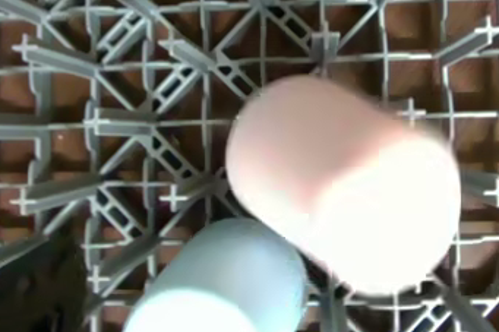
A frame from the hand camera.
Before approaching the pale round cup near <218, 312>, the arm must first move 2 centimetres left and 8 centimetres down.
